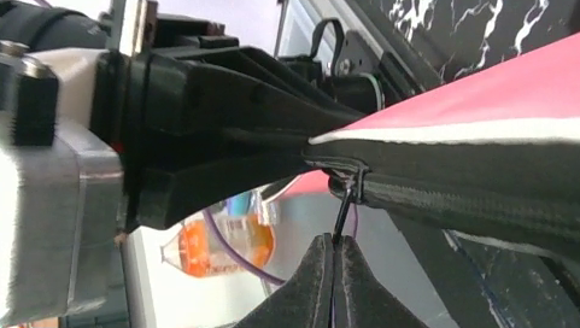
1. Estimate depth: point column 63, row 53.
Point column 63, row 53 has a depth from the camera of 6.2 inches.
2. Where along the depth axis is point column 411, row 3, counting from the camera?
Point column 411, row 3 has a depth from the camera of 18.6 inches.
3. Out of point column 186, row 37 and point column 3, row 258, which is closer in?
Looking at point column 186, row 37 and point column 3, row 258, the camera sits closer to point column 3, row 258.
4. How do point column 39, row 37 and point column 330, row 283 compare, which is closer to the camera?
Between point column 39, row 37 and point column 330, row 283, the one more in the foreground is point column 330, row 283.
5. I need to know: is point column 1, row 312 over 7 inches from the camera?
Nope
6. Tell me how far it is between point column 39, row 37 and point column 3, row 258.
The 3D distance between point column 39, row 37 and point column 3, row 258 comes to 4.3 inches.
